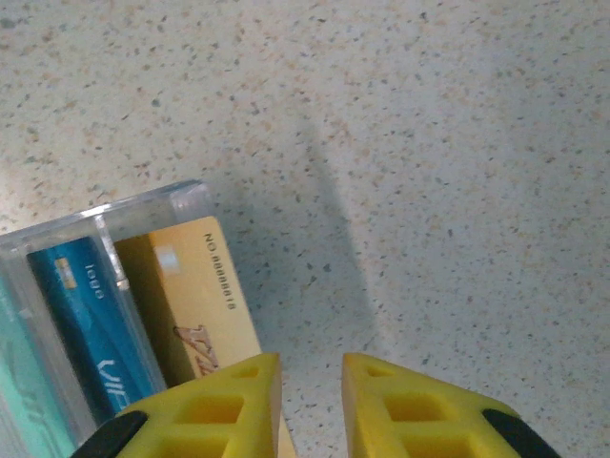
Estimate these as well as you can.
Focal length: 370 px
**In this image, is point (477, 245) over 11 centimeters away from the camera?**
yes

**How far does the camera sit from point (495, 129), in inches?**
about 7.8 inches

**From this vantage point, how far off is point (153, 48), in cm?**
about 16.2 centimeters

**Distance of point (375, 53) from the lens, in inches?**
about 7.1 inches

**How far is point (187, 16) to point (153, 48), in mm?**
about 20 millimeters

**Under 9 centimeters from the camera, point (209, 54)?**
no

